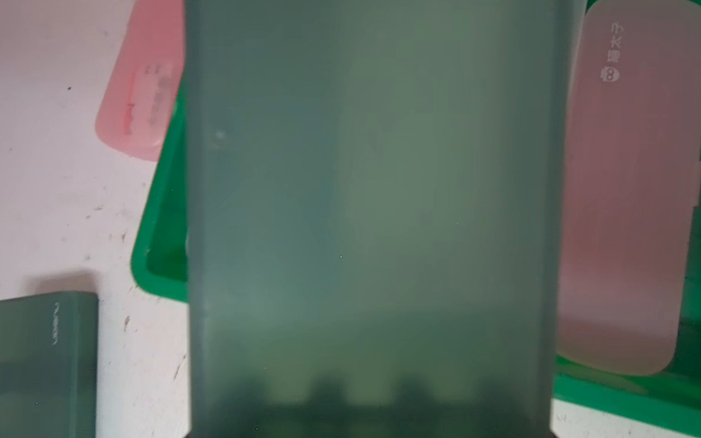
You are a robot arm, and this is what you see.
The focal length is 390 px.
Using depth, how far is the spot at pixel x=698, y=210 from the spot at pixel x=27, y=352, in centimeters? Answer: 46.2 centimeters
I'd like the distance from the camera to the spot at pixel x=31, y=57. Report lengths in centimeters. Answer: 38.9 centimeters
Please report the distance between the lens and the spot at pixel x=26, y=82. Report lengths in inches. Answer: 15.1 inches
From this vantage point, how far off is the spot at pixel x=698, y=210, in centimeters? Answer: 22.4 centimeters
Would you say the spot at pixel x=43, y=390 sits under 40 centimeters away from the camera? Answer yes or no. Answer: yes
